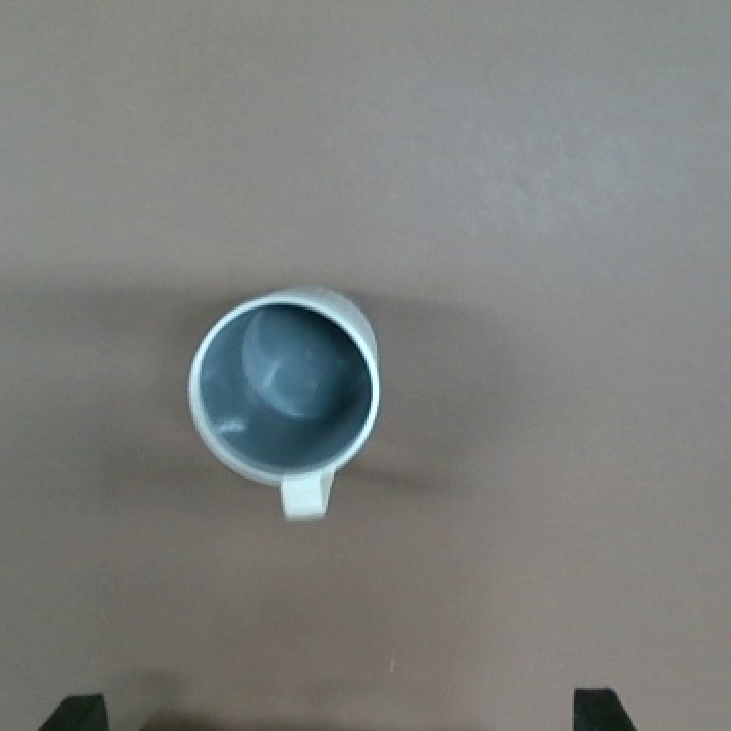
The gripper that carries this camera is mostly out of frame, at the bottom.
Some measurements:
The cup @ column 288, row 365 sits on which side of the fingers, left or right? left
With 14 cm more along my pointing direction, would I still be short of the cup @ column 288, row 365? yes
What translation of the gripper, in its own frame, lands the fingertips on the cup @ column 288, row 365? 4.4 cm to the left, 5.7 cm up and 27.6 cm forward
